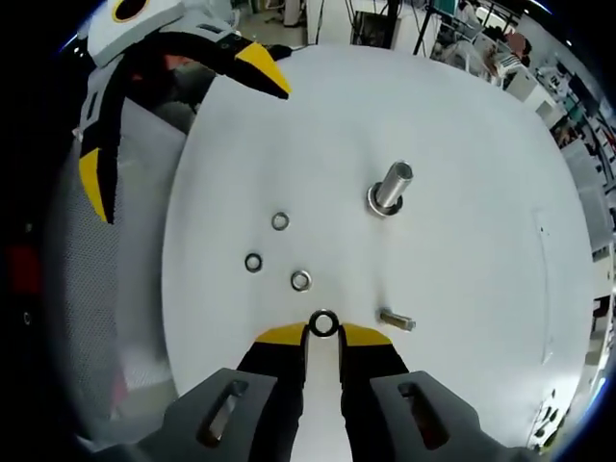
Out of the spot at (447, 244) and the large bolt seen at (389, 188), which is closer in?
the large bolt seen at (389, 188)
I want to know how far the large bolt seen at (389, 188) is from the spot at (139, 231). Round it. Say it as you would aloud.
twenty-seven centimetres
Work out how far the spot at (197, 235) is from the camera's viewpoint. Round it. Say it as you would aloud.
twenty centimetres
